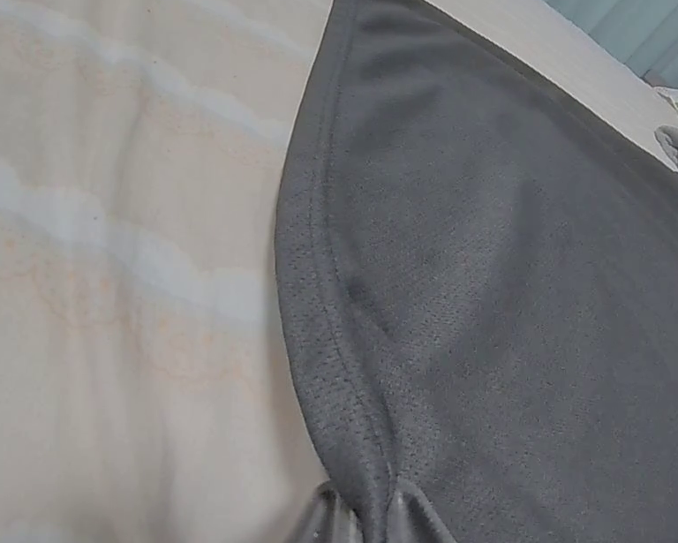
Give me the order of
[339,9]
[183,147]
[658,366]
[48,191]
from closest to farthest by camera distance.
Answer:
1. [48,191]
2. [183,147]
3. [658,366]
4. [339,9]

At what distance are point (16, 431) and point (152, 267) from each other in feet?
0.168

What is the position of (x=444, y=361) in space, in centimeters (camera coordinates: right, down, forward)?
(3.2, 2.8, 13.9)

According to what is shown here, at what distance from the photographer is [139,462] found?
88 mm

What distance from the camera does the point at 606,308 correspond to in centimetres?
19.9

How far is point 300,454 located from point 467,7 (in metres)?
0.526

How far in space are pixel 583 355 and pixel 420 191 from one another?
0.097 metres

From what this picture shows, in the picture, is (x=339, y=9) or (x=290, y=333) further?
(x=339, y=9)

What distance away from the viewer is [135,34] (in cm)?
16.4

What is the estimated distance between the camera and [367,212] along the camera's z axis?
0.531 feet

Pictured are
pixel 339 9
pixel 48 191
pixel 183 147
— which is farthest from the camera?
pixel 339 9

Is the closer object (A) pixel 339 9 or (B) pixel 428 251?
(B) pixel 428 251

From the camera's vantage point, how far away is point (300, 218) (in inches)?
5.54

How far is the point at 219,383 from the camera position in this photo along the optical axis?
105 mm

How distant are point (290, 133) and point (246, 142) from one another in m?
0.021

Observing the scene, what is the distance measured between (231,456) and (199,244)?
0.058 meters

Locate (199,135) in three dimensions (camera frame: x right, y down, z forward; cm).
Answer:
(-4.8, -4.6, 15.0)

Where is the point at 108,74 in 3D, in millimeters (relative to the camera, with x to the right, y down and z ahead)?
(-83, -69, 145)

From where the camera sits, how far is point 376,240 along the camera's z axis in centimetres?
15.5

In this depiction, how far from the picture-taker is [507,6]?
63.7 cm

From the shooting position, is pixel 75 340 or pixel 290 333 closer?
pixel 75 340

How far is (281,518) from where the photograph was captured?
0.097 meters

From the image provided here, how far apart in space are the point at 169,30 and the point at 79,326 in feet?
0.465
